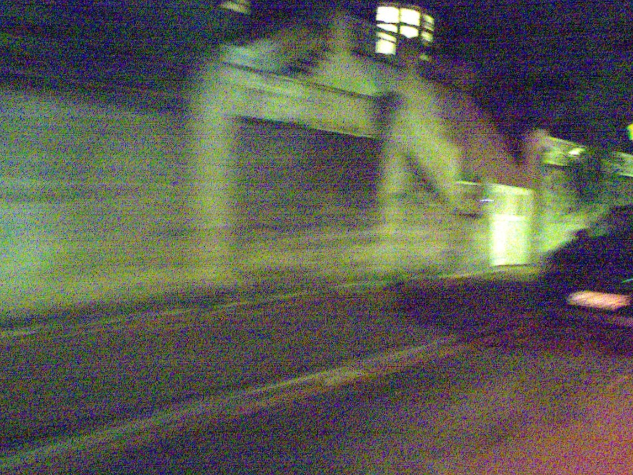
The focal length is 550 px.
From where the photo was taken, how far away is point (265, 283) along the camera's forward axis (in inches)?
289

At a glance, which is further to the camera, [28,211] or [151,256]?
[151,256]

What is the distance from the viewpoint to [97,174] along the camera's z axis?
18.7 feet

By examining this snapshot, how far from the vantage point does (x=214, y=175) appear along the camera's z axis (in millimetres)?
6768

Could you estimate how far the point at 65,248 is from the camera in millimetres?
5522

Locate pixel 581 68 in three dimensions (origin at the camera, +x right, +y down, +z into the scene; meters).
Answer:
(5.66, -3.49, 11.95)

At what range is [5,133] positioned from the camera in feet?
16.7

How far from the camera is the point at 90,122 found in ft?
18.5

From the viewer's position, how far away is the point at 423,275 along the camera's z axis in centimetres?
985

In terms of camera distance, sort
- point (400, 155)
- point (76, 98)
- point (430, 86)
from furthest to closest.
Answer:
point (430, 86) → point (400, 155) → point (76, 98)

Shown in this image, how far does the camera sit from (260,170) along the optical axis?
730 cm

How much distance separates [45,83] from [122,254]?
2036mm

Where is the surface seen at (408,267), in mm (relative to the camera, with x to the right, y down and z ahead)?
(1559, 486, 9588)

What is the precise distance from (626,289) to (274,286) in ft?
13.5

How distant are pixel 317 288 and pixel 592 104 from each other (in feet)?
26.9

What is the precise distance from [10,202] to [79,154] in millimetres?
841

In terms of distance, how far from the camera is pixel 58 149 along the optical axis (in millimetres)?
5437

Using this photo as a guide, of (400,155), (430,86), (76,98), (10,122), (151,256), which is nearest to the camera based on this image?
(10,122)

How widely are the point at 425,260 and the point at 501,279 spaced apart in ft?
5.37

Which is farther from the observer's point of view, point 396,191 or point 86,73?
point 396,191

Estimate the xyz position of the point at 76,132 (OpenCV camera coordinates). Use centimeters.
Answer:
(-252, -106, 555)

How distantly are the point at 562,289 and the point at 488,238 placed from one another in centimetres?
490

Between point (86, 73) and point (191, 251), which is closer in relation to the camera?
point (86, 73)
